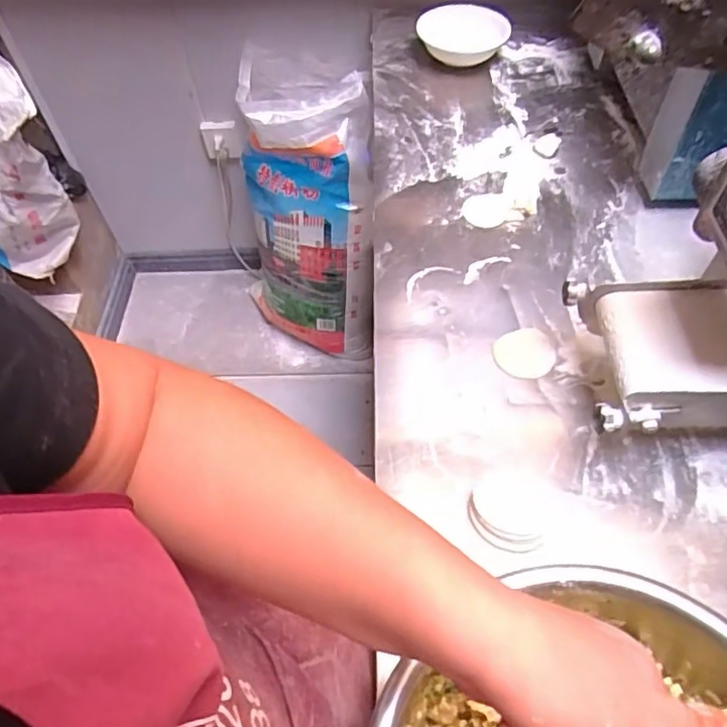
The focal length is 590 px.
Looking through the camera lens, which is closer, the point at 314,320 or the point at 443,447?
the point at 443,447

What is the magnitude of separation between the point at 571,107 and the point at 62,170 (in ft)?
4.138

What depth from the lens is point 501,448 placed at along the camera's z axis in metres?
0.638

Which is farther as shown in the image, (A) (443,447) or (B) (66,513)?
(A) (443,447)

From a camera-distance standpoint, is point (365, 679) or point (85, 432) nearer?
point (85, 432)

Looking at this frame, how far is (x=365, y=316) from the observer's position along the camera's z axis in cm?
153.5

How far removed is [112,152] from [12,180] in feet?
1.301

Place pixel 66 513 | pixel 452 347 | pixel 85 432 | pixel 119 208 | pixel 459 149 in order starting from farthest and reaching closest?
1. pixel 119 208
2. pixel 459 149
3. pixel 452 347
4. pixel 85 432
5. pixel 66 513

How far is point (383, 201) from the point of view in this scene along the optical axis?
0.876m

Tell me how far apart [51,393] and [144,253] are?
1.706 meters

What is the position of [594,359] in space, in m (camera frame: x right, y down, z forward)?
(0.272, -0.005, 0.688)

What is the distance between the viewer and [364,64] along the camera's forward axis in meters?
1.274

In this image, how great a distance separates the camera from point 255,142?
125.1 cm

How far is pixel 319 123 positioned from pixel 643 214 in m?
0.656

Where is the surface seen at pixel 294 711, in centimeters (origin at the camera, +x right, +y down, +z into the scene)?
(-4.4, 22.6, 38.5)

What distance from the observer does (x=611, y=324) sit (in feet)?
1.977

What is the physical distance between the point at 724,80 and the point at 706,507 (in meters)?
0.483

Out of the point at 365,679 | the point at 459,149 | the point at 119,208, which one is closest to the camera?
the point at 365,679

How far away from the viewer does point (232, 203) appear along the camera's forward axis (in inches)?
64.52

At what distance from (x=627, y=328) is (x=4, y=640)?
578mm

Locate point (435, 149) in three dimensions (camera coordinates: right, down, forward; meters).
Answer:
(0.115, -0.343, 0.933)

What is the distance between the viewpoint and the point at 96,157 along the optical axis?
1569mm

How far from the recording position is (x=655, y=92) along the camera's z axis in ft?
2.874
